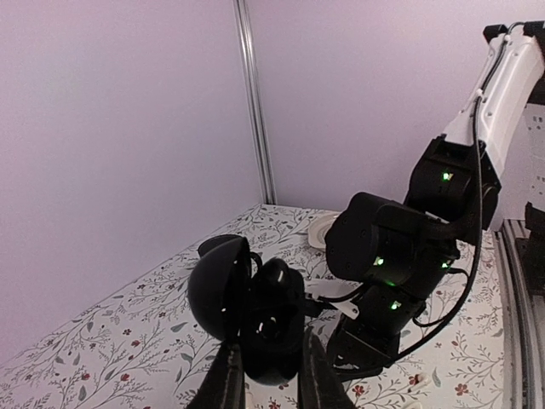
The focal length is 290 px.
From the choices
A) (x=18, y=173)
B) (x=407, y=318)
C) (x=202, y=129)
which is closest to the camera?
(x=407, y=318)

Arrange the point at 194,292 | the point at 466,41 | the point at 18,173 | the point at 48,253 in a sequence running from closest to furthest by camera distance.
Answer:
the point at 194,292 → the point at 18,173 → the point at 48,253 → the point at 466,41

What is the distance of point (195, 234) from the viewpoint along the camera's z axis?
0.748m

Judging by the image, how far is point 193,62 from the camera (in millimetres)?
680

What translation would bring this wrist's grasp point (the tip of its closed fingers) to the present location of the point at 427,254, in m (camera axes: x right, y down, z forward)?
(0.132, -0.007, 0.124)

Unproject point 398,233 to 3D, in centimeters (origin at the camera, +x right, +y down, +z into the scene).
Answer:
(9.6, 2.4, 20.1)

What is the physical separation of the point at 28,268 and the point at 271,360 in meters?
0.552

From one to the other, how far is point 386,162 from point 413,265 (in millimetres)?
582

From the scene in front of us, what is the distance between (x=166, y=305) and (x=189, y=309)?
0.174 ft

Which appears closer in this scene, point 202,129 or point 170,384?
point 170,384

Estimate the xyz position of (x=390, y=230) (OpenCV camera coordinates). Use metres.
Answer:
(0.087, 0.022, 0.198)

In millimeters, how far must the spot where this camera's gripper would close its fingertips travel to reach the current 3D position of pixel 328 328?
353

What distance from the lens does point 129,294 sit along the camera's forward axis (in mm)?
545

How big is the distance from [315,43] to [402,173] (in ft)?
1.401

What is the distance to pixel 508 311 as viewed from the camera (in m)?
0.330

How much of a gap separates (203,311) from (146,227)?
603 mm

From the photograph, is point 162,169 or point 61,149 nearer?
point 61,149

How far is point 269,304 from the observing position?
9.2cm

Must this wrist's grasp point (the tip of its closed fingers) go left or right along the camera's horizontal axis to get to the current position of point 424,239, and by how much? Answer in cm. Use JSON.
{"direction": "right", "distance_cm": 12.3}

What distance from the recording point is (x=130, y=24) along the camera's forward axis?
0.512 m

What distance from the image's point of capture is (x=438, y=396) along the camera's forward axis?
0.249m

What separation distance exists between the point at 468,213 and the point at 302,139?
27.37 inches

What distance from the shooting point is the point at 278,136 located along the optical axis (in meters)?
0.897

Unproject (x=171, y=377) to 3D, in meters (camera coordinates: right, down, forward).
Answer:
(-0.139, 0.249, 0.341)

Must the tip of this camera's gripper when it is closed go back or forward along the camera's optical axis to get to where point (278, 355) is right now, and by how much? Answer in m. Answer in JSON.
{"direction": "back", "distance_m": 0.017}

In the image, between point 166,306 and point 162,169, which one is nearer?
point 166,306

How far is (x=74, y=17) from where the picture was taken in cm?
40.4
